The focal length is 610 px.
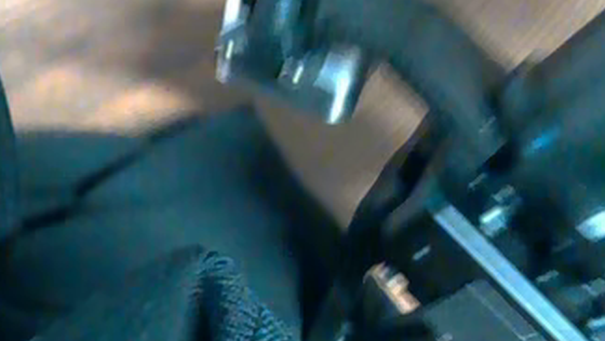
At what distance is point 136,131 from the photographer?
241 millimetres

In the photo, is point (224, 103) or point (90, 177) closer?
point (90, 177)

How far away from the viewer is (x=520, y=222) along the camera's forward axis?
0.465 ft

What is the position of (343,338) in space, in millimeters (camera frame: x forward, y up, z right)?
(202, -56, 13)

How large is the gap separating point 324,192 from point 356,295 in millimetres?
73

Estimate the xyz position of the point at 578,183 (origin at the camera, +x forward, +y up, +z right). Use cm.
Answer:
(13.3, -0.3, 5.8)

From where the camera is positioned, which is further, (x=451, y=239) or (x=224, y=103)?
(x=224, y=103)

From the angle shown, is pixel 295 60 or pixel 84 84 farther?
pixel 84 84

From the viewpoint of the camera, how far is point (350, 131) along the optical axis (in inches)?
10.95

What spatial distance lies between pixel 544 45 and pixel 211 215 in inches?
8.71

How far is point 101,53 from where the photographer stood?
0.821 ft

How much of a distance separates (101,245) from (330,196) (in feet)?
0.320

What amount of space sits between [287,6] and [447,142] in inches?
1.98

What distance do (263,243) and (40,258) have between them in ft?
0.272

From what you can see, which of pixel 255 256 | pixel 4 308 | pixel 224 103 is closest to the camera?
pixel 4 308

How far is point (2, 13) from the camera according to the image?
0.242m

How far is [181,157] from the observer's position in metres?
0.239

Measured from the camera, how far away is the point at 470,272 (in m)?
0.130

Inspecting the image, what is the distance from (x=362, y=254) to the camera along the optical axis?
16.9 cm

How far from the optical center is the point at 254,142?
10.06 inches

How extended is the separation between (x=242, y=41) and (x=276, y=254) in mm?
103

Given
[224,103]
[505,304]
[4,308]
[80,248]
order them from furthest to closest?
[224,103]
[80,248]
[4,308]
[505,304]

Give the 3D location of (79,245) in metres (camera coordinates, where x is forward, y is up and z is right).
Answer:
(0.208, -0.026, -0.080)
